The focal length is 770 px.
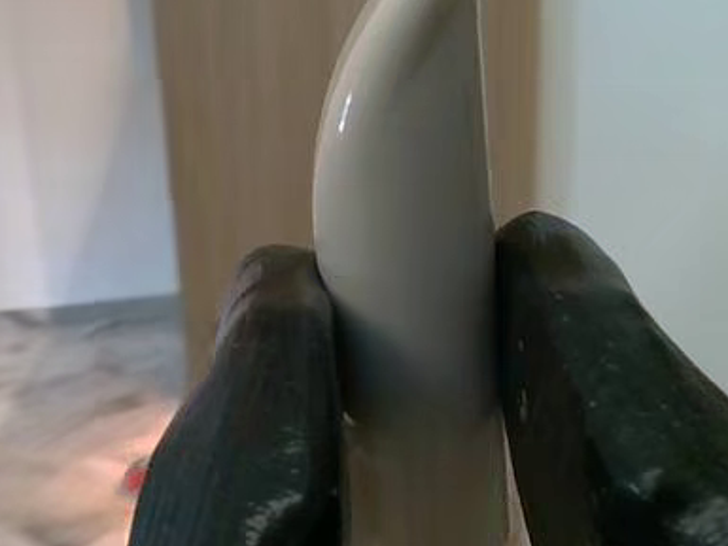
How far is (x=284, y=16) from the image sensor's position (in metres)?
0.81

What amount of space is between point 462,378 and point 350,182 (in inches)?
1.03

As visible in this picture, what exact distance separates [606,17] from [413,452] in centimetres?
76.8

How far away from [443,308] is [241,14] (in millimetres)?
787

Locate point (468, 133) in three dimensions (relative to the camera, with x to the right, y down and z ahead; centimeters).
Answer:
(1.0, -1.4, 7.8)

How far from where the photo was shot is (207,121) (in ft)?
2.68

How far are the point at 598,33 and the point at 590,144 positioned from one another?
0.11m

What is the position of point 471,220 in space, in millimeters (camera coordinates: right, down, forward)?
(11, -6, 81)

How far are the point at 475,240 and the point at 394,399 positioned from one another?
0.02 meters

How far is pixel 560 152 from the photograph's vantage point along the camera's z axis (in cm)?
86.8

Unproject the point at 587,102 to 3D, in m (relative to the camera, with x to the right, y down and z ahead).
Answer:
(0.232, -0.178, 0.807)

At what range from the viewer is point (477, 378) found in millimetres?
88

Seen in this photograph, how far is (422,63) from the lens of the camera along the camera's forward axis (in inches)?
2.85

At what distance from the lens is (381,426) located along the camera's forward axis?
8.9 cm

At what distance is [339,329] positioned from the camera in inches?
3.32

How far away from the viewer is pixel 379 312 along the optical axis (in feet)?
0.27

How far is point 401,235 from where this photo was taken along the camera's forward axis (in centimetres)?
7.9
